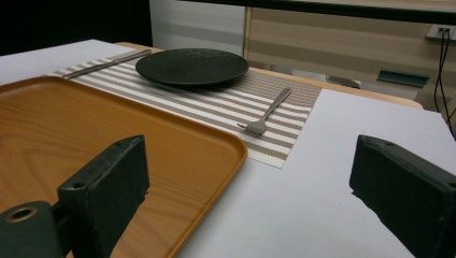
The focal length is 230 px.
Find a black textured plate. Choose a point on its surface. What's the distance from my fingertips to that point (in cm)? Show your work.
Where the fingertips would meet: at (246, 142), depth ≈ 11.2 cm
Black textured plate: at (183, 67), depth ≈ 45.8 cm
Ahead = object depth − fingertip depth = 45.8 − 11.2 = 34.6 cm
Right of the fingertips ≈ -9.5 cm
Down from the fingertips ≈ -12.7 cm
Straight-line distance = √(ahead² + right² + down²) = √(34.6² + (-9.5)² + (-12.7)²) = 38.1 cm
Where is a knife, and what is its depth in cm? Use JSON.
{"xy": [94, 69], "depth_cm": 44.6}
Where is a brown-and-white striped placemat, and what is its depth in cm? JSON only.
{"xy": [225, 105], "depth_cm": 34.5}
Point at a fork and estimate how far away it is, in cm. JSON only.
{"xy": [257, 127], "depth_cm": 29.5}
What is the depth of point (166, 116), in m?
0.29
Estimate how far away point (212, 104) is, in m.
0.35
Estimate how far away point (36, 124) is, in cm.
27.7
